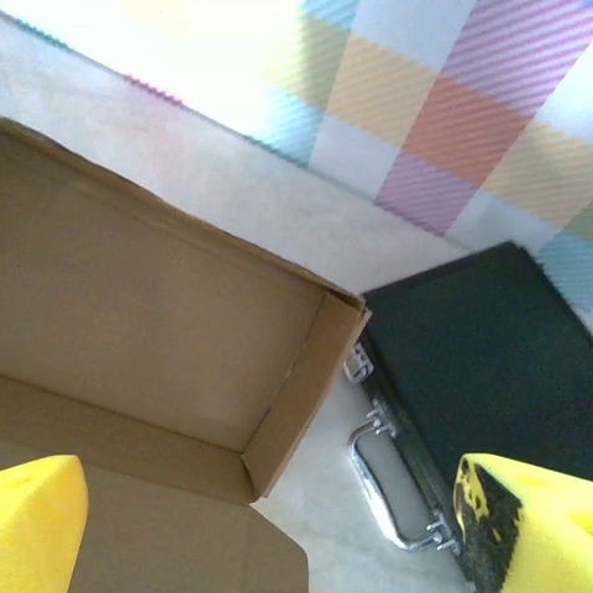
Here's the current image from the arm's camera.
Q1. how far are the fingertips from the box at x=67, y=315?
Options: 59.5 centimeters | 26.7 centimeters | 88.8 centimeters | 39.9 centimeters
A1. 26.7 centimeters

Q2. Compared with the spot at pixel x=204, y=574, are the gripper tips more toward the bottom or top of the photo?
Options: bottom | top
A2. top

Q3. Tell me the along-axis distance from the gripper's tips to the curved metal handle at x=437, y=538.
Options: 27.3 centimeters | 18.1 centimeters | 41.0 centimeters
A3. 18.1 centimeters

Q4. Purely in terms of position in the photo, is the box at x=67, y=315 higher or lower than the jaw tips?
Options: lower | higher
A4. higher

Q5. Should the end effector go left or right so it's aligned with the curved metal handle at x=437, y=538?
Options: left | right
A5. right

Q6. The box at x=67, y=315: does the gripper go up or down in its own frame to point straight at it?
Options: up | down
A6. down

